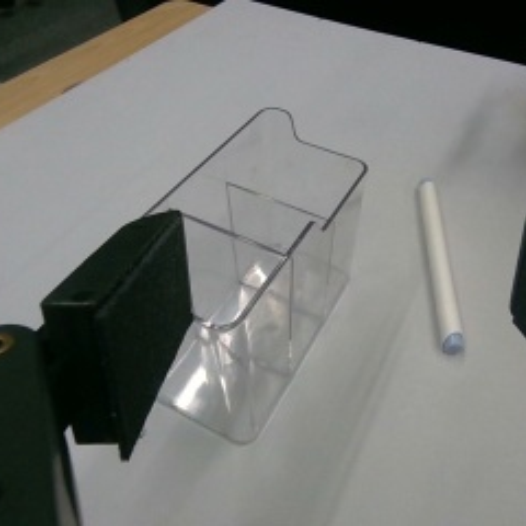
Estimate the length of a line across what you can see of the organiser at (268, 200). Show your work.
True size ≈ 15.1 cm
Edges: (160, 399), (309, 143)
Size in the image = √((309 - 160)² + (399 - 143)²) = 296 px
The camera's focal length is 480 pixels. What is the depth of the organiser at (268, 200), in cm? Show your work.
Depth = focal length × true size / size in the image = 480 × 15.1 / 296 = 24.5 cm
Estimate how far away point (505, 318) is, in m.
0.290
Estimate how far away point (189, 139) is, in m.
0.407
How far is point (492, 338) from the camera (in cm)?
28.0
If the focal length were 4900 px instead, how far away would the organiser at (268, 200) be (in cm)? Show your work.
Depth = focal length × true size / size in the image = 4900 × 15.1 / 296 = 250.0 cm
